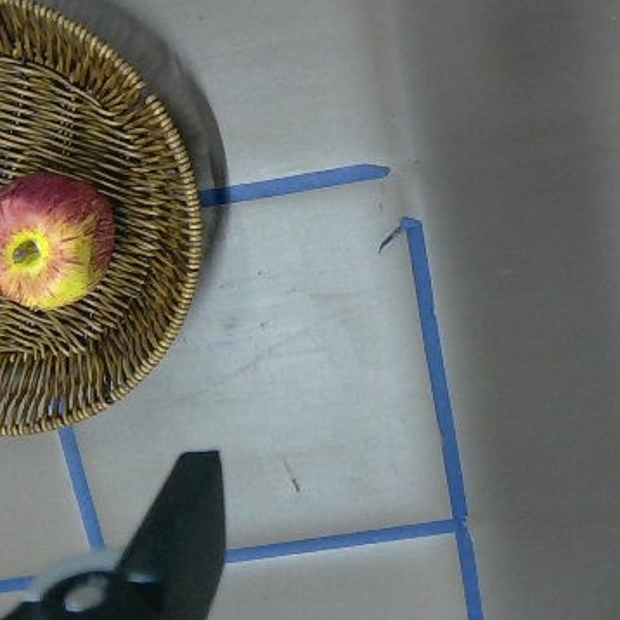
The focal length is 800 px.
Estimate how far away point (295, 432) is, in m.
0.496
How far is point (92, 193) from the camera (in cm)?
43.0
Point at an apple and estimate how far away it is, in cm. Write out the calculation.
Location: (44, 236)
Edges: (25, 306), (58, 175)
Apparent size = √((58 - 25)² + (306 - 175)²) = 135 px
Actual size ≈ 7.0 cm
Depth = focal length × actual size / apparent size = 800 × 7.0 / 135 = 41.5 cm
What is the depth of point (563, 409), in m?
0.492
